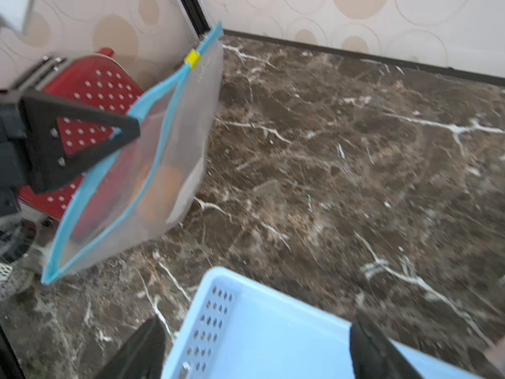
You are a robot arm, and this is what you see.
For the tool tip to get to the blue basket at (257,360), move it 0.1 cm to the right, 23.8 cm down and 13.4 cm forward.
